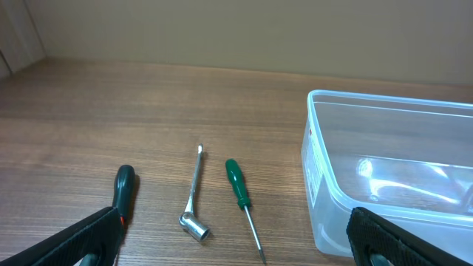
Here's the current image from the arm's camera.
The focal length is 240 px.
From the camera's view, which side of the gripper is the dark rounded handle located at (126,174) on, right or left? left
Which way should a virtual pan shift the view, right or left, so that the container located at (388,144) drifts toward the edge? left
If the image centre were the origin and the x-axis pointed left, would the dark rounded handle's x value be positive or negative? positive
